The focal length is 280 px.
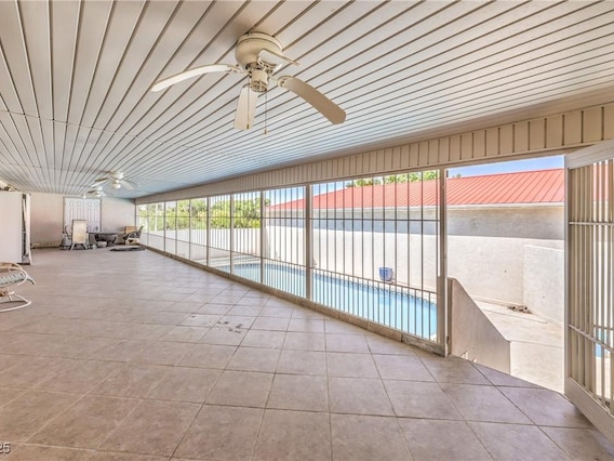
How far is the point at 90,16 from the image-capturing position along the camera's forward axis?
4.47ft

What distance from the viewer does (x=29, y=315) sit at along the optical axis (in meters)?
3.85

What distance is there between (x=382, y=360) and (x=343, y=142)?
2.59 meters

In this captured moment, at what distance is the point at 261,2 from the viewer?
1.28m

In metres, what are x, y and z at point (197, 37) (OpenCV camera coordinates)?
(-0.62, -1.08, 1.52)

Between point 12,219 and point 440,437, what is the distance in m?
10.3

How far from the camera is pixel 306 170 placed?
480cm

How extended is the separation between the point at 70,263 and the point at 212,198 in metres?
5.13

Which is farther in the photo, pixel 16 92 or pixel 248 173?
pixel 248 173

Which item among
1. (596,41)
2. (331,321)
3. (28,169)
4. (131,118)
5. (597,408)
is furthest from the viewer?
(28,169)

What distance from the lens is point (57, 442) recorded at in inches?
67.2

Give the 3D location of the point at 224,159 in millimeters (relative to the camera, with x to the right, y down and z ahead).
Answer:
(-1394, -1185, 4558)

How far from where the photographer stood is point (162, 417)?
1.99m

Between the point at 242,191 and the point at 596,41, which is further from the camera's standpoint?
the point at 242,191

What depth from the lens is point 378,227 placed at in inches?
169

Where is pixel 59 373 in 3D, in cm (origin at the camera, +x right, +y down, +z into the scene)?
(-229, 133, 245)

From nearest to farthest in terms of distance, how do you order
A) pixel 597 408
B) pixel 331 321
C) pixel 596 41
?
1. pixel 596 41
2. pixel 597 408
3. pixel 331 321

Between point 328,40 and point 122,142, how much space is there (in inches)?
131

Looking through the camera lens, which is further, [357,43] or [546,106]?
[546,106]

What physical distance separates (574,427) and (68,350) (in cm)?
463

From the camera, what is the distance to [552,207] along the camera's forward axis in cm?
554

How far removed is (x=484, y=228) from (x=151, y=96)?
6.70 metres

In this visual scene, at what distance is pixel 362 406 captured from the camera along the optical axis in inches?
87.5
